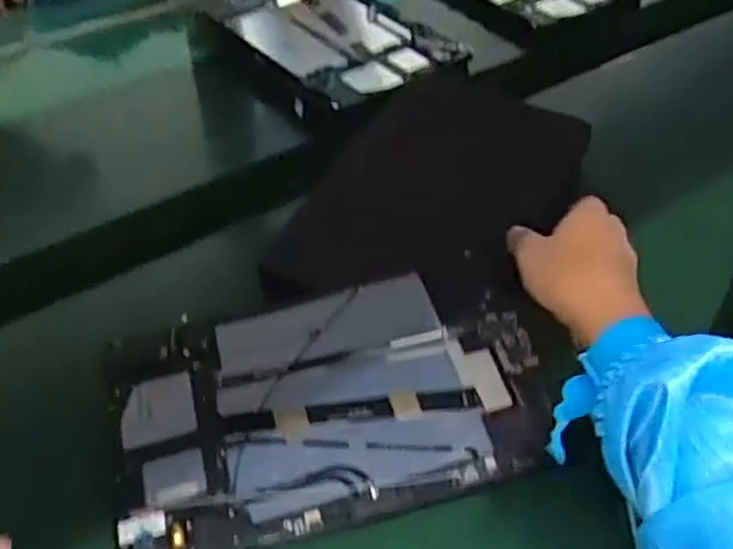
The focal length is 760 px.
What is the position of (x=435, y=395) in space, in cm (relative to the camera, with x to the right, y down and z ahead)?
(3.9, 6.8, 42.5)

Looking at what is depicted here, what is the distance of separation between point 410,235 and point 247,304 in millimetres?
116

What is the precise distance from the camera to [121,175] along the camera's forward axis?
3.418ft

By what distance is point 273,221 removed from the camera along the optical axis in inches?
21.24

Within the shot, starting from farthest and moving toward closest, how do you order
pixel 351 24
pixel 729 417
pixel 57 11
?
pixel 57 11 > pixel 351 24 > pixel 729 417

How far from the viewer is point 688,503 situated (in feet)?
0.956

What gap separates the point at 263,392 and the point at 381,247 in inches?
5.17

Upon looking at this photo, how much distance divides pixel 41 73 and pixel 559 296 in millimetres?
727

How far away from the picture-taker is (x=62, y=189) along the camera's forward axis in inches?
40.42

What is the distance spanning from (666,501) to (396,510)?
0.140 m

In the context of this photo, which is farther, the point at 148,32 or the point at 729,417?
the point at 148,32

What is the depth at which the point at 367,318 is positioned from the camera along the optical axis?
459 millimetres

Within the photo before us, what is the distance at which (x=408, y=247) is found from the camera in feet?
1.645

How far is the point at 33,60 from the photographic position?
87.6cm

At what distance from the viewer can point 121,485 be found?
1.325ft

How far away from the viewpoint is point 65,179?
3.358 ft

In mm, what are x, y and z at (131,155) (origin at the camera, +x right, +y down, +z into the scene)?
(-308, -156, 1020)

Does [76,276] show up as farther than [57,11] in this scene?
No

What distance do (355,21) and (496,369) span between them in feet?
1.408

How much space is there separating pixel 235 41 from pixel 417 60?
0.603 ft

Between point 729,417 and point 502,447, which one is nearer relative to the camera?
point 729,417

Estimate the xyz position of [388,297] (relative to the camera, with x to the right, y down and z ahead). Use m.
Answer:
(0.013, 0.014, 0.472)

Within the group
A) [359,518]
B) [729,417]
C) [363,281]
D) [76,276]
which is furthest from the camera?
[76,276]
